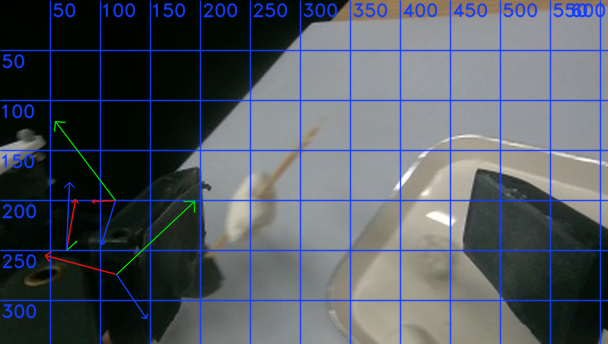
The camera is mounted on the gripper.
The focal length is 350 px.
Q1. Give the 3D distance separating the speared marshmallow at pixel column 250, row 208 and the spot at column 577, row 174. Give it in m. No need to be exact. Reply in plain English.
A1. I'd say 0.18 metres.

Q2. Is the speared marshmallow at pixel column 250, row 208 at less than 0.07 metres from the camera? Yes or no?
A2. No

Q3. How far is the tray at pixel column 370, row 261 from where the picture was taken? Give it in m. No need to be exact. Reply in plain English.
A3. Maybe 0.23 metres.

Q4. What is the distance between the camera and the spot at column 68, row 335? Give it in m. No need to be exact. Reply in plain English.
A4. The depth is 0.05 metres.

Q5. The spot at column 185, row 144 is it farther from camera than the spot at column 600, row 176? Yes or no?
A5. Yes

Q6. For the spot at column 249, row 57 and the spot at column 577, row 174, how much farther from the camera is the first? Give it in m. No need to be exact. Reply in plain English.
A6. About 0.84 metres.

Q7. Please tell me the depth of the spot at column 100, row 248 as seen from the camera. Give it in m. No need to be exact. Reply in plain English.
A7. About 0.06 metres.

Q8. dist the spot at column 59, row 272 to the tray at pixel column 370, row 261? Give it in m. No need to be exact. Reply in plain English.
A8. I get 0.20 metres.

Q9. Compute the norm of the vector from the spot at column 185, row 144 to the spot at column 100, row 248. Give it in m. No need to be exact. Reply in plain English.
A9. I'd say 0.96 metres.

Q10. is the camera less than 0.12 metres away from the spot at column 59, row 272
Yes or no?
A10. Yes

